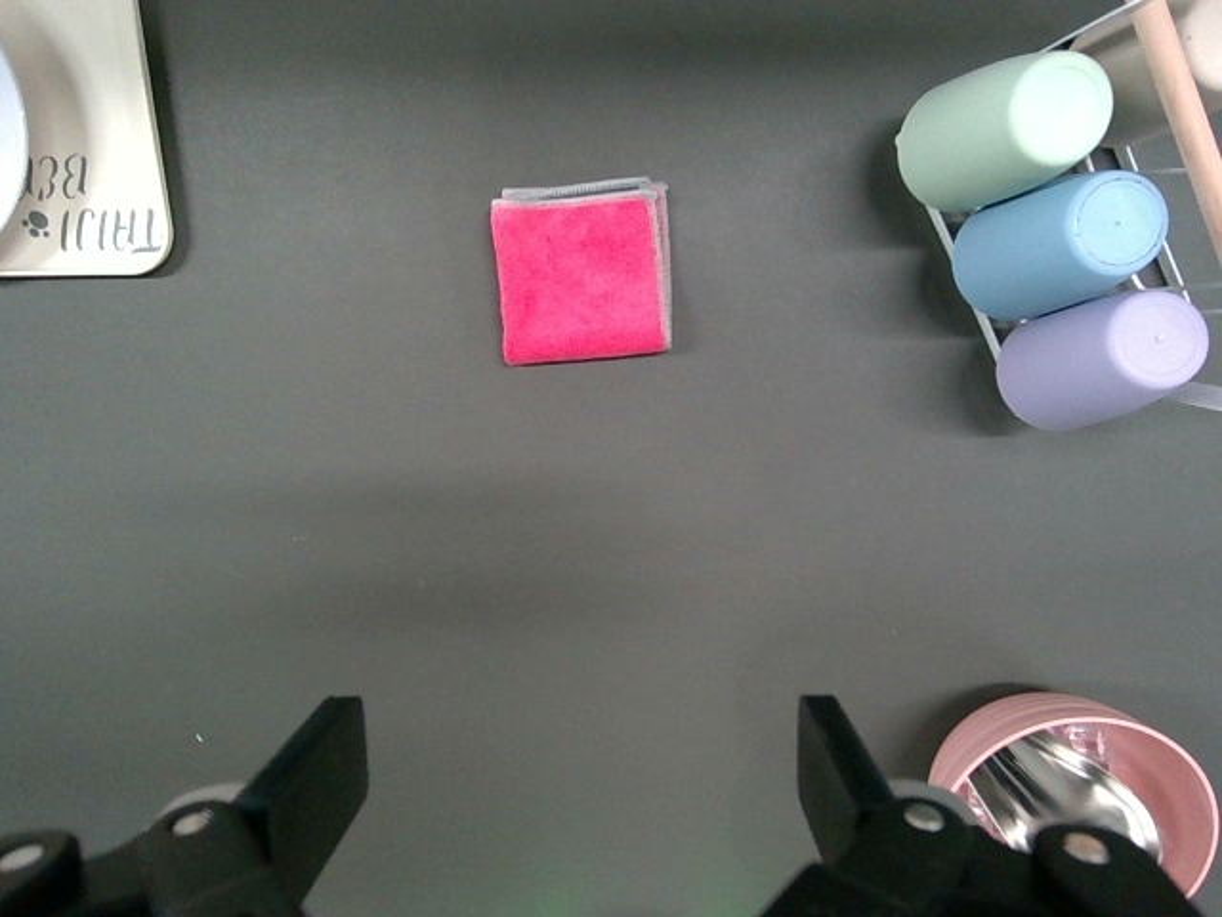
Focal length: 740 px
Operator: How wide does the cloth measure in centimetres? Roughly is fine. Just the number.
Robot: 12
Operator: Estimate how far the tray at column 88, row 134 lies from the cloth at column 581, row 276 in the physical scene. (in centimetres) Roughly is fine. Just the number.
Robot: 37
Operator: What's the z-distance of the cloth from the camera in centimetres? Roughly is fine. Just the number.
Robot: 52
